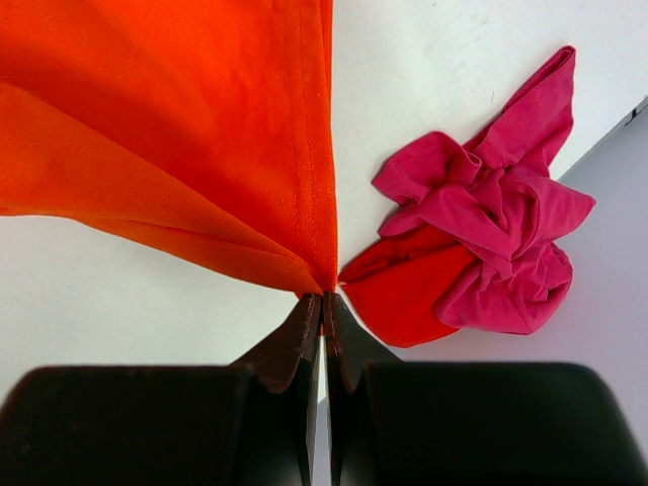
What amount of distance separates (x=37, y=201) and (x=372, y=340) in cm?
17.2

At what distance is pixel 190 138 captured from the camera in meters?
0.204

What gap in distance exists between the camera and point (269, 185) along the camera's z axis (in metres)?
0.208

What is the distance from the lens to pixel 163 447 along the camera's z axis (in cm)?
2.9

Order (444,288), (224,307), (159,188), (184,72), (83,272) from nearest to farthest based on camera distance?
(159,188)
(184,72)
(83,272)
(224,307)
(444,288)

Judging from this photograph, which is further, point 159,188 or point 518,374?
point 159,188

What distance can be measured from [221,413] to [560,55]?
0.433m

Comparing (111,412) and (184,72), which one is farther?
(184,72)

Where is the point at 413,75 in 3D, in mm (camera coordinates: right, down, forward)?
(69, -123, 294)

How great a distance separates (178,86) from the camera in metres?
0.197

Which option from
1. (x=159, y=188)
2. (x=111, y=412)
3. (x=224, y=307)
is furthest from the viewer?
(x=224, y=307)

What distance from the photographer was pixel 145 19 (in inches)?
7.18

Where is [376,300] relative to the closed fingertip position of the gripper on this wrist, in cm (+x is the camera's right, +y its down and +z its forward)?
(5.2, 3.4, 22.4)

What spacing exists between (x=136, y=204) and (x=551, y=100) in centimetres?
36.5

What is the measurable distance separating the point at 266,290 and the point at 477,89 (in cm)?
24.4

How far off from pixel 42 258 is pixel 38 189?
0.076 m

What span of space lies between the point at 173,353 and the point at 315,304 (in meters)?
0.242

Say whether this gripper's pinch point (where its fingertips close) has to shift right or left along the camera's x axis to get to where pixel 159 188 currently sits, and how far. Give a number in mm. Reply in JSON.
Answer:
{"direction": "left", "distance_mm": 72}

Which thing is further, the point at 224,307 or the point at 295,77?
the point at 224,307

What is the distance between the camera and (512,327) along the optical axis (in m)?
0.407

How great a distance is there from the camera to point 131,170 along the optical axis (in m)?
0.175

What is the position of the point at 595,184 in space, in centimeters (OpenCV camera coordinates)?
(35.5, -7.3, 50.9)

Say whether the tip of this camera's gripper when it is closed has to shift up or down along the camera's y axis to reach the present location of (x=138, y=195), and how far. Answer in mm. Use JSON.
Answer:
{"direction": "up", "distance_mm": 41}

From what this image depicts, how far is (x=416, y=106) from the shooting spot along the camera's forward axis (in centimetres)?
31.1

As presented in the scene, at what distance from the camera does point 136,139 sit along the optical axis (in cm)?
19.4

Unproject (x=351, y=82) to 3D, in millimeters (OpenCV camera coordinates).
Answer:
(22, -109, 272)

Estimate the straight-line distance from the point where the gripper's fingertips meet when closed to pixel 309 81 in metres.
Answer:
0.129
